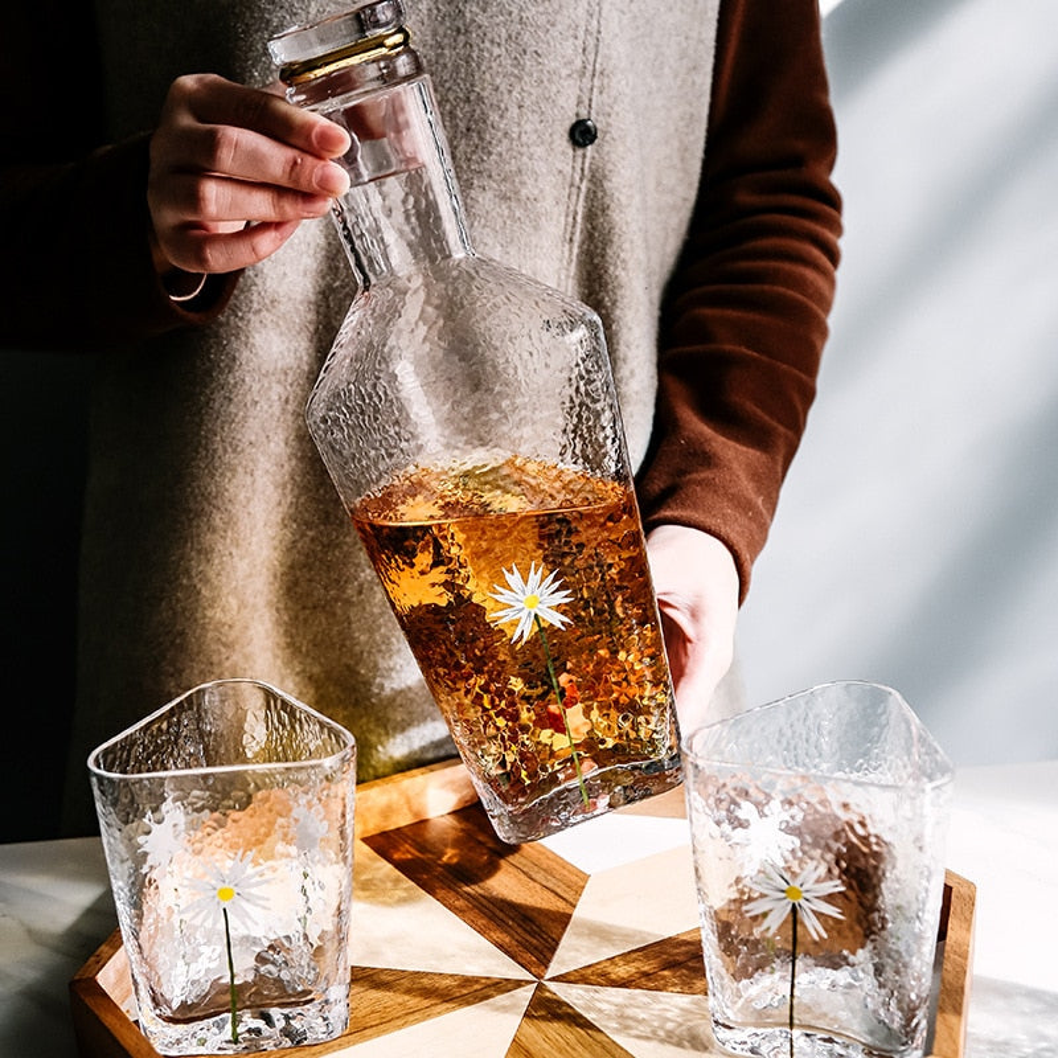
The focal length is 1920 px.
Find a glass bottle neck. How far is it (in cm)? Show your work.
Location: (397, 181)
Opposite edges: (384, 89), (407, 271)
Size in pixels = sqrt((407 - 384)^2 + (271 - 89)^2) = 183 px
Physical size ≈ 5.8 cm
Distance = focal length * physical size / size in pixels = 1920 * 5.8 / 183 = 60.9 cm
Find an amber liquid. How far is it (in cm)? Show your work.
Location: (557, 668)
Opposite edges: (448, 470), (618, 803)
Size in pixels = sqrt((618 - 448)^2 + (803 - 470)^2) = 374 px
Physical size ≈ 11.8 cm
Distance = focal length * physical size / size in pixels = 1920 * 11.8 / 374 = 60.6 cm
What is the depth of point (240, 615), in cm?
83.7
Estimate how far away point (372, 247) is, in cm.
61.2
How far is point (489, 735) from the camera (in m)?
0.61
